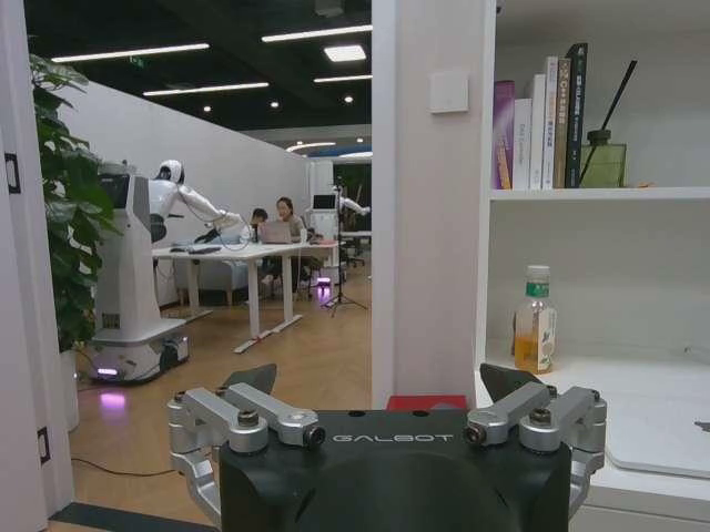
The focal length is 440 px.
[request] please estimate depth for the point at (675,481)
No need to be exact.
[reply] Approximately 0.5 meters.
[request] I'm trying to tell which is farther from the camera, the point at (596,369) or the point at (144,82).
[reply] The point at (144,82).
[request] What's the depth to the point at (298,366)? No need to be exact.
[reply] Approximately 3.0 meters.
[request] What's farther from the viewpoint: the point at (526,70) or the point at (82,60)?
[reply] The point at (82,60).
